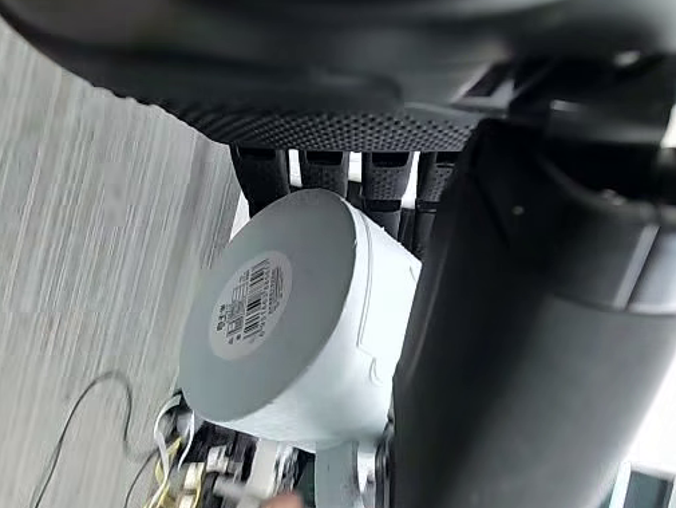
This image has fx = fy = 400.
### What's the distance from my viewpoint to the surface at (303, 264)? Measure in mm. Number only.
99

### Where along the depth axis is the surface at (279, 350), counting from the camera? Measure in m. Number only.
0.091

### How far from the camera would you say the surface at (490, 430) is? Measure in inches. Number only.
1.8

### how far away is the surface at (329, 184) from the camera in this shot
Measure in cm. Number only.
13.4

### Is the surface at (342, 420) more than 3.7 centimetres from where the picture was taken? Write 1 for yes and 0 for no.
1

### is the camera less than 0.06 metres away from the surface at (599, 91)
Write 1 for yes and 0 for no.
1

